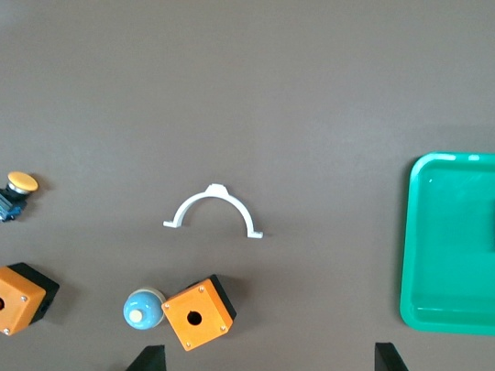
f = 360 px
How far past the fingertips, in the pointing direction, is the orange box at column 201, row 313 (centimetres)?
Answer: 33.0 centimetres
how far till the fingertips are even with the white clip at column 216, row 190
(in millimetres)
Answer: 381 millimetres
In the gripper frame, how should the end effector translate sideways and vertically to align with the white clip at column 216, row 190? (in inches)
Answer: left 4.0 inches and up 2.5 inches
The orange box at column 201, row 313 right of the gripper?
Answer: no
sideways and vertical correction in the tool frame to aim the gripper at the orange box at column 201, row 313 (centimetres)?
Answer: left 11.8 centimetres and down 11.0 centimetres
